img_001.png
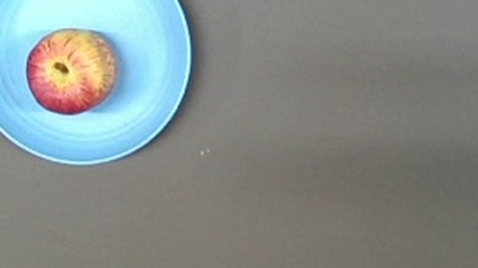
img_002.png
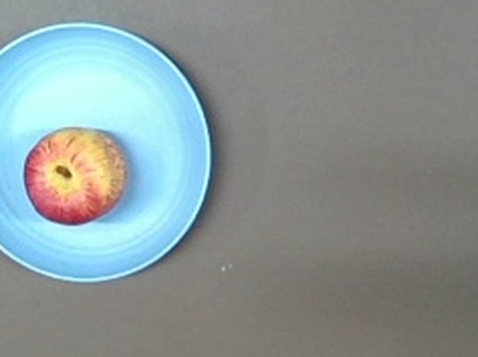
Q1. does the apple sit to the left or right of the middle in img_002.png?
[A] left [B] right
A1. [A]

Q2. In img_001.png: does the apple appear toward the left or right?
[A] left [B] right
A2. [A]

